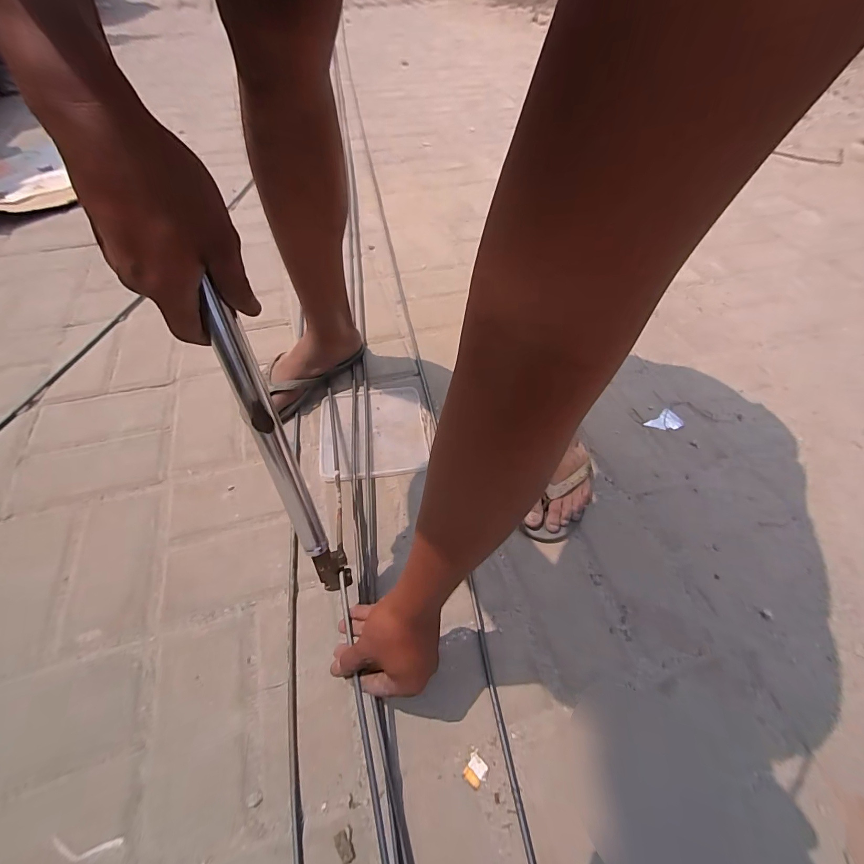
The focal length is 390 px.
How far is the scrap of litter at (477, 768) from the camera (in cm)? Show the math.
Edge pixels: (481, 757), (469, 785)
True size ~ 2.9 cm
Size in the image = sqrt((481 - 469)**2 + (785 - 757)**2) = 30 px
Depth = focal length * true size / size in the image = 390 * 2.9 / 30 = 37.7 cm
